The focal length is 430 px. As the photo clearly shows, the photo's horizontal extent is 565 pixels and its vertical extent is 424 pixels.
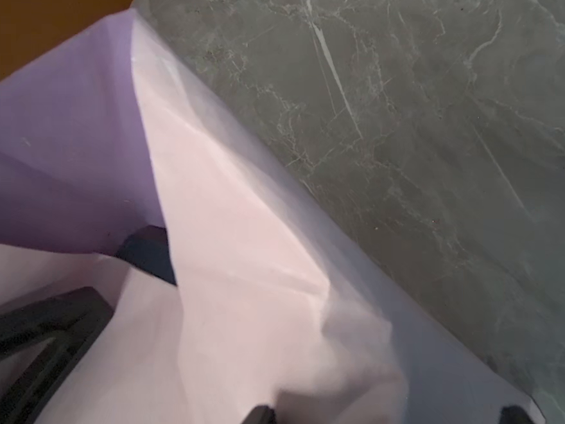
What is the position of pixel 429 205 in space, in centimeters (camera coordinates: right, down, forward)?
(8.4, -0.3, 23.6)

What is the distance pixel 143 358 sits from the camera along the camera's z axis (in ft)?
0.480

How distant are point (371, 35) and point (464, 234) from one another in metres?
0.172

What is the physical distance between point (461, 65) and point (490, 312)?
0.144 metres

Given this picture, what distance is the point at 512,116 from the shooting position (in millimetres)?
216

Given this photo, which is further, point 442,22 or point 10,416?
point 442,22

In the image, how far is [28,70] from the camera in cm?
14.1

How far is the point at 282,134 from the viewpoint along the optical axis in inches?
13.64

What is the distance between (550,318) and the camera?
0.175 metres

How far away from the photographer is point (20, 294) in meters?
0.162

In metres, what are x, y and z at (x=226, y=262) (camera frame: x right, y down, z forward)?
(-0.011, 0.011, 0.107)

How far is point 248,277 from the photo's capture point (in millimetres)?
103

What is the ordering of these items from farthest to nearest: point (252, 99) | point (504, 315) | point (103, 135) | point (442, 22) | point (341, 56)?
point (252, 99)
point (341, 56)
point (442, 22)
point (504, 315)
point (103, 135)

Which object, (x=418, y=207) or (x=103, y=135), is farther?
(x=418, y=207)

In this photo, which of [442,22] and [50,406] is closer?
[50,406]

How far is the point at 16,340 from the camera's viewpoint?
0.151 meters

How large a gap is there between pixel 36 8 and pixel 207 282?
673 millimetres

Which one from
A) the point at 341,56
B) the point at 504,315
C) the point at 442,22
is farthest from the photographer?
the point at 341,56

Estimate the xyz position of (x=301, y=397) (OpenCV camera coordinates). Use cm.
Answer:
(0.5, 3.5, 9.3)

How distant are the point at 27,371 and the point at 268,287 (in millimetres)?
99

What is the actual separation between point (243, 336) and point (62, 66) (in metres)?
0.087

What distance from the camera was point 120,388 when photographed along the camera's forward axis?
0.146m
